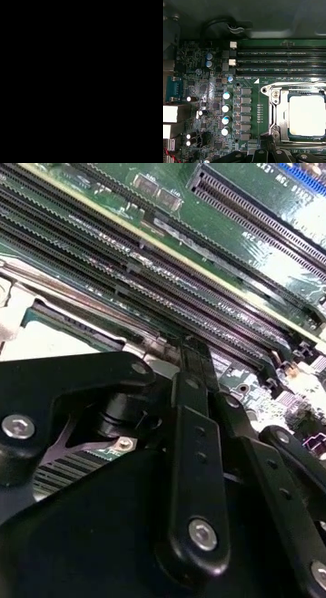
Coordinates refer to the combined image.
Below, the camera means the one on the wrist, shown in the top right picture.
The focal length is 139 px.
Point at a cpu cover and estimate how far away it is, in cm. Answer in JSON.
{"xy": [309, 115], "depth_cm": 15.1}
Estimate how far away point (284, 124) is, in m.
0.153
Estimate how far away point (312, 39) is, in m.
0.168
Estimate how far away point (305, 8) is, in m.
0.117
